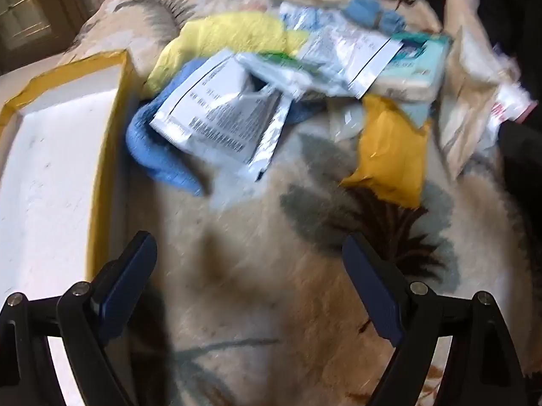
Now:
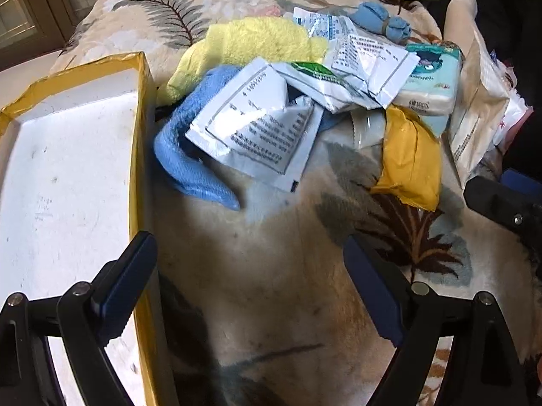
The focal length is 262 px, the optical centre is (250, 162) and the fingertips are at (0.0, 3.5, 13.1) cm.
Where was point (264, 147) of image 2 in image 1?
[224, 135]
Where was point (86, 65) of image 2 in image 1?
[78, 62]
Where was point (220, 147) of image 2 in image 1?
[182, 134]
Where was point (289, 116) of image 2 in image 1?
[246, 103]
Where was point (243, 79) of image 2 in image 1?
[207, 69]
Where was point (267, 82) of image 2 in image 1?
[227, 71]
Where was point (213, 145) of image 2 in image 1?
[174, 132]
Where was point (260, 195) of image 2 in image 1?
[225, 183]
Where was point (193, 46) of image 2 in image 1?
[171, 42]
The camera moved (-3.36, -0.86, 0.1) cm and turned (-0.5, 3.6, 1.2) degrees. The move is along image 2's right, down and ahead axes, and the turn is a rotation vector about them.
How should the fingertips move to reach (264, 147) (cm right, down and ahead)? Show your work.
Match in image 1: (224, 135)
Lens distortion: small
Without the rotation = (224, 135) rotated by (0.5, -3.6, -1.2) degrees = (207, 133)
Disparity in x = 207 - 264 = -57 px
Pixels from centre = 207 - 250 = -43 px
Depth = (focal length × move right - pixels from centre × move ahead) / disparity = (262 × (-3.36) - (-43) × 0.1) / (-57) = (-880.32 - (-4.3)) / (-57) = -876.02 / (-57) = 15.4 cm
Right of the camera = (x - centre x) × depth / focal length = (264 - 250) × 15.4 / 262 = 0.8 cm
Down from the camera = (y - centre y) × depth / focal length = (147 - 162) × 15.4 / 262 = -0.9 cm
Offset = (right, down, depth) - fingertips = (0.8, -0.9, 15.4) - (0.0, 3.5, 13.1) = (0.8, -4.4, 2.3) cm
Between the fingers? no
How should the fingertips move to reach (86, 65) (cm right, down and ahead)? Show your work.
Match in image 1: (78, 62)
Lens distortion: too large to triangulate
Estimated depth ≈ 18.0 cm
Right of the camera ≈ -13.9 cm
Down from the camera ≈ -8.2 cm
Offset = (right, down, depth) - fingertips = (-13.9, -8.2, 18.0) - (0.0, 3.5, 13.1) = (-13.9, -11.7, 4.9) cm
Between the fingers? no
